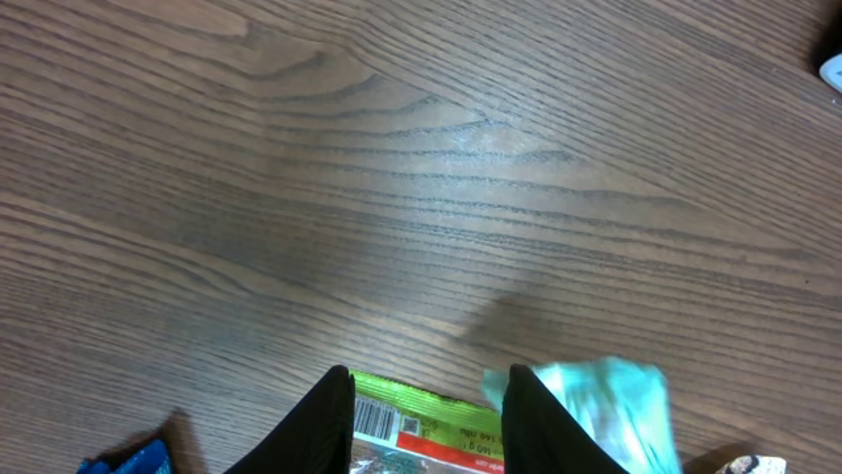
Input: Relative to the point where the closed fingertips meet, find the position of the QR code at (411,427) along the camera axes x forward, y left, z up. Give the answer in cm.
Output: (15.0, 0.6, -7.5)
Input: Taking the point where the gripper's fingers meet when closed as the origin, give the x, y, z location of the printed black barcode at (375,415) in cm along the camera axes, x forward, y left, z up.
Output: (14.6, 2.6, -6.6)
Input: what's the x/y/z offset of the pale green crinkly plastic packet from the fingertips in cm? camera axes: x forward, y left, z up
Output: (18.3, -12.3, -6.6)
